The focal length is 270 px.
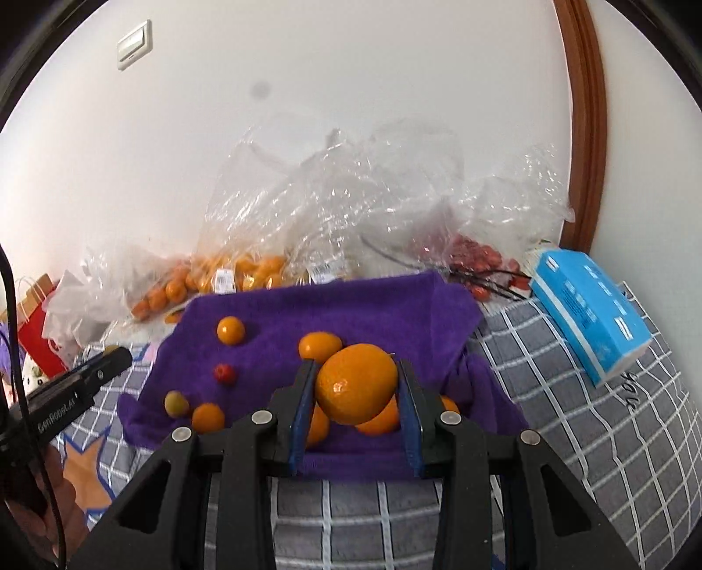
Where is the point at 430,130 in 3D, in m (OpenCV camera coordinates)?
(0.066, -0.148, 0.199)

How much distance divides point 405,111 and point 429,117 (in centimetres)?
3.9

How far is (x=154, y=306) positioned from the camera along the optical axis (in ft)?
1.231

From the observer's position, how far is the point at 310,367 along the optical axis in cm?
10.6

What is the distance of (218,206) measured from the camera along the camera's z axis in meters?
0.341

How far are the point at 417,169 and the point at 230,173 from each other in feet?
0.799

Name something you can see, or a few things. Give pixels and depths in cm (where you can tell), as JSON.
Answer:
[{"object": "tiny red fruit", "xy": [225, 374], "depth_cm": 24.4}, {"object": "blue box", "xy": [590, 316]}, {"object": "small greenish fruit", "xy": [177, 404], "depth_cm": 21.2}, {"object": "orange", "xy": [207, 417], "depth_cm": 19.5}]

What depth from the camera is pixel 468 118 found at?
1.080 ft

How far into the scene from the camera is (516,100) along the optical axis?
29.8 centimetres

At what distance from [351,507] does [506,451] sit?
0.149m

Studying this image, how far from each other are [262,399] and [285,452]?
0.192 meters

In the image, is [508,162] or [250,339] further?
[508,162]

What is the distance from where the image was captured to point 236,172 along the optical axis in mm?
306

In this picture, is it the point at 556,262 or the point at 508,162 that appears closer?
the point at 556,262

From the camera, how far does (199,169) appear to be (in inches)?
14.31

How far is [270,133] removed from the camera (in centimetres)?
34.3

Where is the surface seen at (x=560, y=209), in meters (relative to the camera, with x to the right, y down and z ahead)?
(0.295, -0.129, 0.293)

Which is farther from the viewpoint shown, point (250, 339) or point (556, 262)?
point (250, 339)
